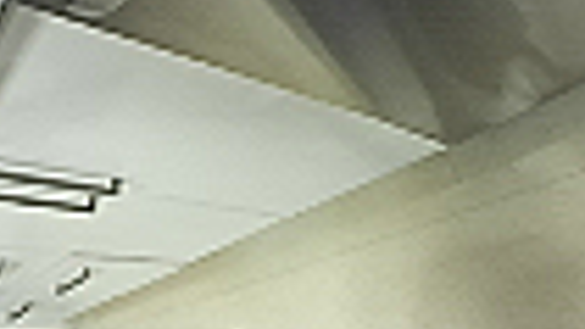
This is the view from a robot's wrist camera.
Say which is nearer to the lens: the surface at x=509, y=276 or the surface at x=426, y=264. Answer: surface at x=509, y=276
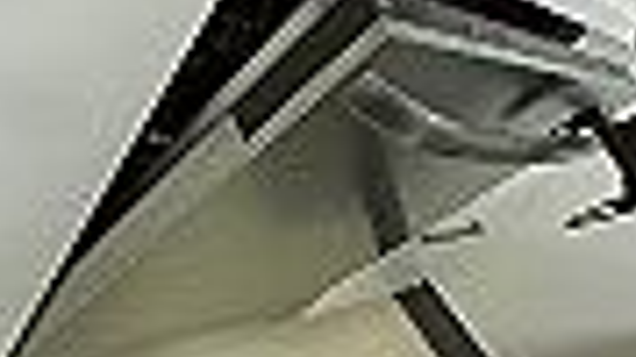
Say which is nearer to the lens: the surface at x=60, y=10 or the surface at x=468, y=310. Answer: surface at x=60, y=10
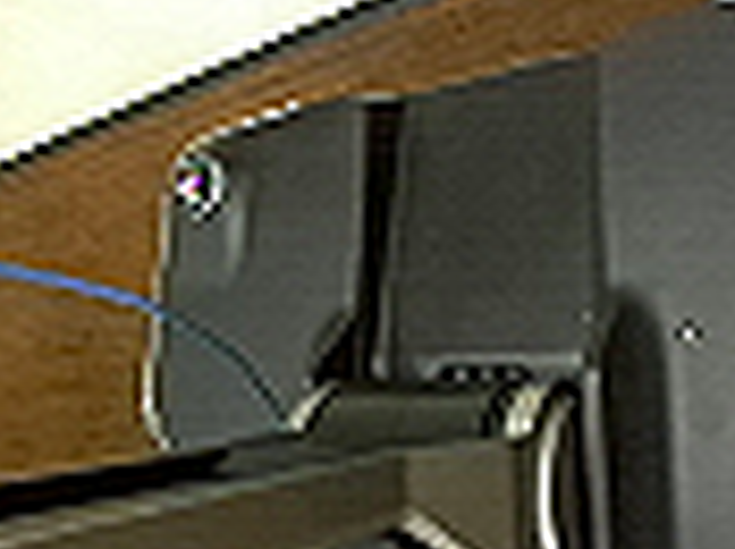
Say which is nearer to the lens: the surface at x=190, y=173 or the surface at x=620, y=426. Answer: surface at x=620, y=426
